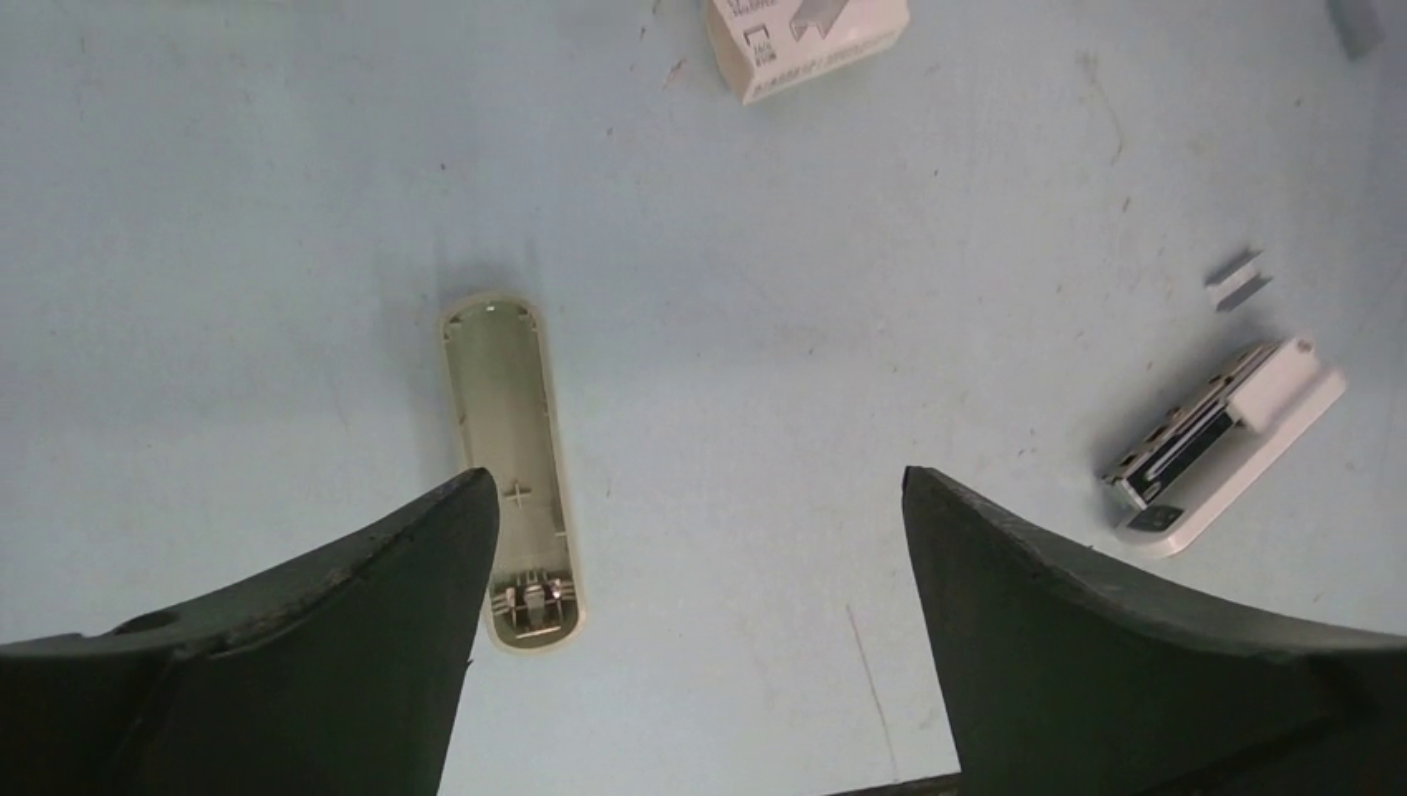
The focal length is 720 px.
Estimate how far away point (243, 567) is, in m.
0.203
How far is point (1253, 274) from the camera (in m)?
0.284
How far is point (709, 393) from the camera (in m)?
0.232
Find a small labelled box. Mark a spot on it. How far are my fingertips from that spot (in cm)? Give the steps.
Where the fingertips would meet: pixel (699, 485), depth ≈ 14.9 cm
Small labelled box: pixel (783, 40), depth ≈ 20.3 cm
Ahead = object depth − fingertip depth = 20.3 − 14.9 = 5.4 cm
Right of the fingertips ≈ 2.3 cm
Down from the fingertips ≈ -12.1 cm
Distance = √(ahead² + right² + down²) = √(5.4² + 2.3² + (-12.1)²) = 13.4 cm
